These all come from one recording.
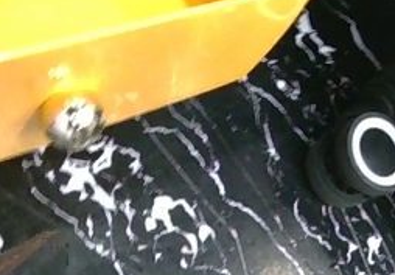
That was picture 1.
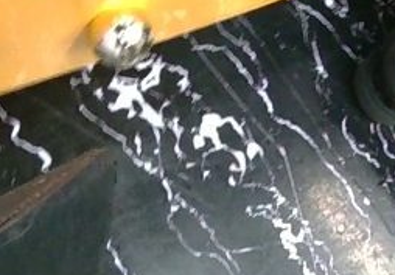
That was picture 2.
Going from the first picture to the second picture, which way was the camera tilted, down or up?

down

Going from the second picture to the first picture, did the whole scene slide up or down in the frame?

down

